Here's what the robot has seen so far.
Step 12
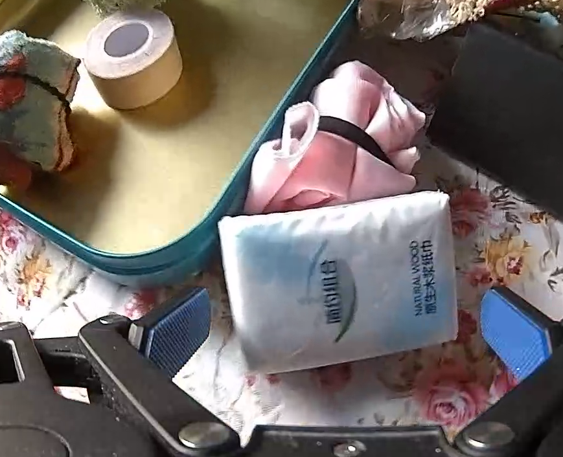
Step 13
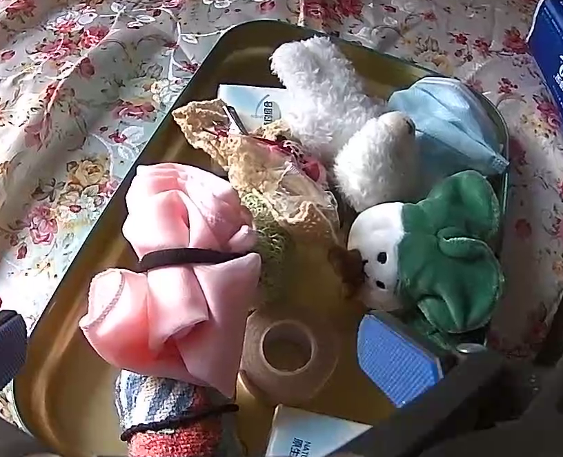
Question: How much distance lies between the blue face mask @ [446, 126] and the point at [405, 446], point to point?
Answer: 25.2 centimetres or so.

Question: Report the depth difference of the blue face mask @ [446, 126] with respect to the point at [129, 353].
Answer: The gap is 10.9 centimetres.

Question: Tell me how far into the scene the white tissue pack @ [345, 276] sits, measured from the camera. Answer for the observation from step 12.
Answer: It's roughly 14.8 centimetres from the lens.

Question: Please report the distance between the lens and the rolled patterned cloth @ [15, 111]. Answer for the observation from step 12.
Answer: Estimated at 17.6 centimetres.

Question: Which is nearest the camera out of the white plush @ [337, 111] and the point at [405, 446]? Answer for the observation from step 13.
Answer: The closer one is the point at [405, 446].

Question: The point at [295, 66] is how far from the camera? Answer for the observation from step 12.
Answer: The point at [295, 66] sits about 23.1 centimetres away.

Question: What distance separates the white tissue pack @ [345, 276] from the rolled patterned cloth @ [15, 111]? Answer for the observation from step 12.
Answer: Straight line: 14.8 centimetres.

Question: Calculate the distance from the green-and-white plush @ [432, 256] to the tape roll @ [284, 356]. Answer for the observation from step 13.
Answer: Close to 8.2 centimetres.

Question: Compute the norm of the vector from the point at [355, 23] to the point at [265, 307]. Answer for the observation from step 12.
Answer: Roughly 14.2 centimetres in a straight line.

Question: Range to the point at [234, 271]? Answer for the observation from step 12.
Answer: 14.8 centimetres, roughly.

